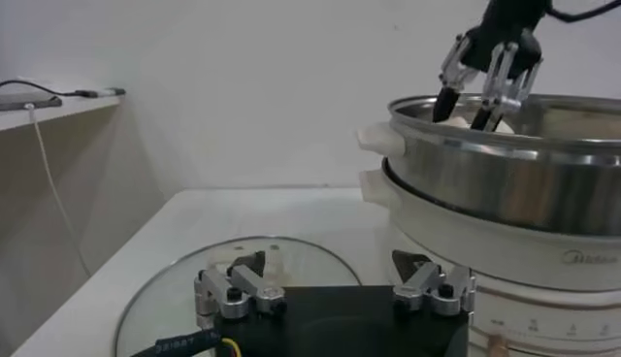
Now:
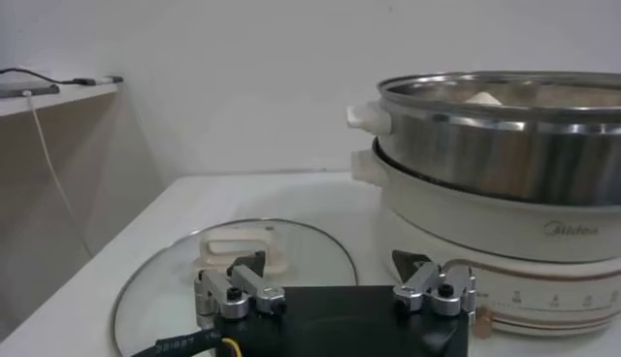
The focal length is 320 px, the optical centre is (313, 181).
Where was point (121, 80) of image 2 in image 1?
[124, 92]
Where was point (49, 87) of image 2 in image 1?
[51, 99]
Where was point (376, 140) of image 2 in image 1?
[386, 160]
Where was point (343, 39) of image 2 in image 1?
[347, 56]
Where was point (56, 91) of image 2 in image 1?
[59, 104]
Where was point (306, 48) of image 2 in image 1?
[311, 64]
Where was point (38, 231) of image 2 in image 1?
[30, 244]
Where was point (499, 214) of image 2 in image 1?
[516, 242]
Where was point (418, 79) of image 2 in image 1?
[428, 99]
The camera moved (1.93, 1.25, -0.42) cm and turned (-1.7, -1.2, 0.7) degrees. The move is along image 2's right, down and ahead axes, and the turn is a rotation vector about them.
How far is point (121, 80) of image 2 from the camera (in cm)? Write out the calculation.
In image 1: (124, 92)
Lens distortion: small
Corrected for the turn = (124, 92) rotated by (1.7, 1.2, -0.7) degrees = (130, 85)
Parallax in x = 130 - 121 = 9 px, too small to triangulate
Depth: about 65.0 cm
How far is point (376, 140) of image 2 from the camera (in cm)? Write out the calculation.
In image 1: (386, 160)
Lens distortion: small
Corrected for the turn = (386, 160) rotated by (1.7, 1.2, -0.7) degrees = (393, 149)
Parallax in x = 393 - 376 = 17 px
Pixels from centre = 393 - 313 = 80 px
Depth = (focal length * move right - pixels from centre * move ahead) / parallax = (320 * 1.93 - 80 * (-0.42)) / 17 = (617.6 - (-33.6)) / 17 = 651.2 / 17 = 38.3 cm
